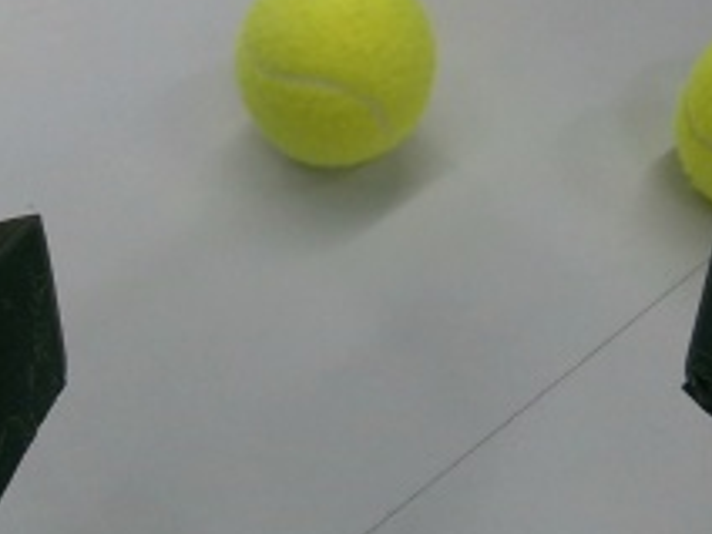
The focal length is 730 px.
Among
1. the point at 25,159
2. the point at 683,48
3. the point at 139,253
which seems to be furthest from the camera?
the point at 683,48

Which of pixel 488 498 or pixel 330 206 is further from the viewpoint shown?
pixel 330 206

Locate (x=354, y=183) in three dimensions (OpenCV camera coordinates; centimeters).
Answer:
(-0.1, -3.0, 26.2)

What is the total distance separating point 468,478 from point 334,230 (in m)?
0.095

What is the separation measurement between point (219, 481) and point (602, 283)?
136mm

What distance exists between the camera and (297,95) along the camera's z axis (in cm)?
22.3

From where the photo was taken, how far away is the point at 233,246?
0.805 ft

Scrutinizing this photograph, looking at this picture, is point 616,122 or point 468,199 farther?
point 616,122

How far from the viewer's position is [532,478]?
0.202 metres

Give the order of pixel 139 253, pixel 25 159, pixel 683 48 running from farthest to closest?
pixel 683 48 → pixel 25 159 → pixel 139 253

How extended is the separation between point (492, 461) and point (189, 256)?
11.7 centimetres

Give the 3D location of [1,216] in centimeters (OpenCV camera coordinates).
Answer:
(-12.4, -1.8, 25.2)

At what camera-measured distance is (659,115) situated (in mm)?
283

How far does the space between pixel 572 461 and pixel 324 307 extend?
0.087 metres

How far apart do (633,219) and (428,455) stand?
113 mm

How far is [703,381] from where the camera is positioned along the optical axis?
0.096 m

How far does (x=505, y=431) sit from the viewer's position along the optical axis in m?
0.210

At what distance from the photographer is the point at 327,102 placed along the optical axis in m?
0.223

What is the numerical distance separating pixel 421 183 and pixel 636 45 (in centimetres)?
11.6

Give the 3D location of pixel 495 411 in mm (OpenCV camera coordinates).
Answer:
(41, 42, 213)

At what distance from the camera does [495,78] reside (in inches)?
11.54

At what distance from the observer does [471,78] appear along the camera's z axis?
0.961ft

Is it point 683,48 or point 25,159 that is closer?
point 25,159
